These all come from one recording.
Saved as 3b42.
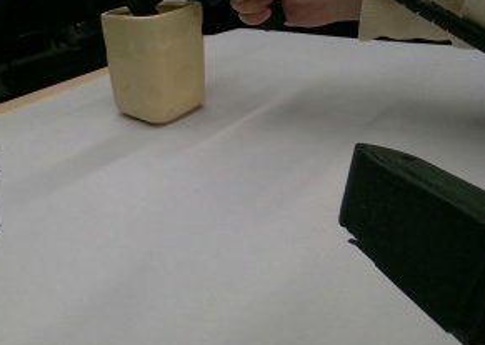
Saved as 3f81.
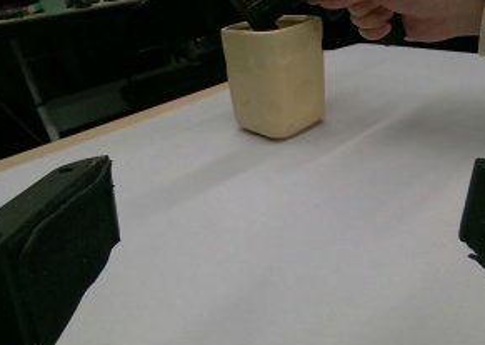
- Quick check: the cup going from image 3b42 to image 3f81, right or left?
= right
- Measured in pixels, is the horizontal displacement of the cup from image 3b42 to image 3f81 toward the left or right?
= right
